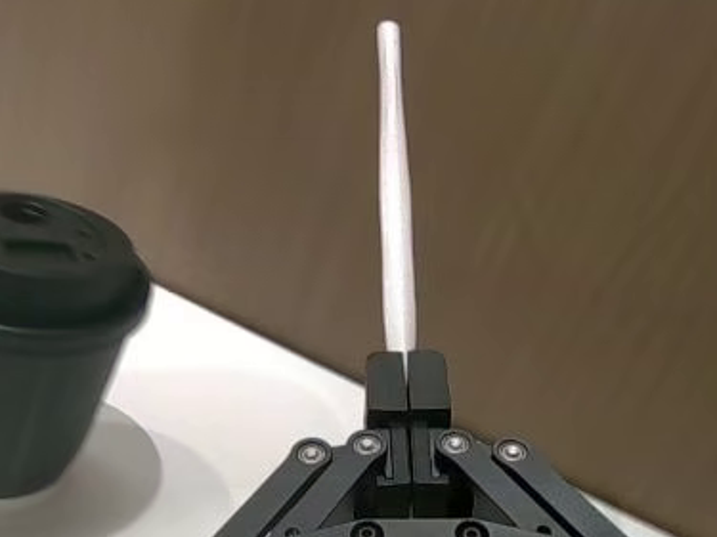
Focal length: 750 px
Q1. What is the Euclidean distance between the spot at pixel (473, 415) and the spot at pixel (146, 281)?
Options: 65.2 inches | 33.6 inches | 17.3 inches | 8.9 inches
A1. 8.9 inches

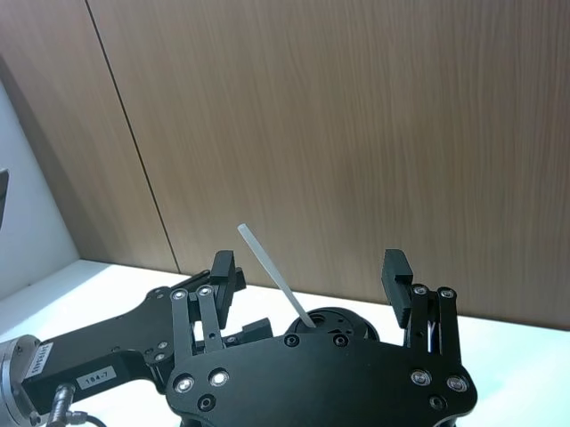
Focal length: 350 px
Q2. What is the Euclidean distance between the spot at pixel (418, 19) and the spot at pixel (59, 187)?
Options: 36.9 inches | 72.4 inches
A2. 36.9 inches

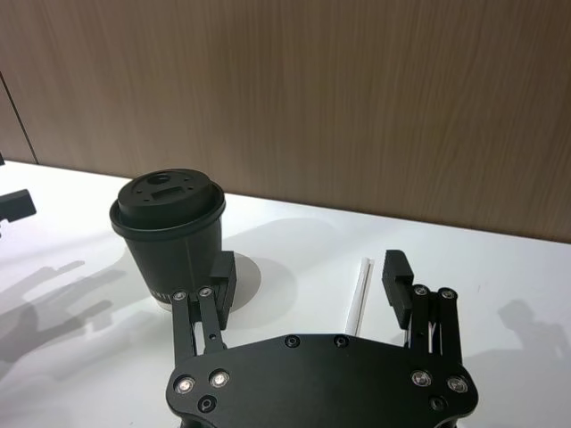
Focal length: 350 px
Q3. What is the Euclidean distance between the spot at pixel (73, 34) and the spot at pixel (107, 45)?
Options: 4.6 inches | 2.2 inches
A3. 2.2 inches

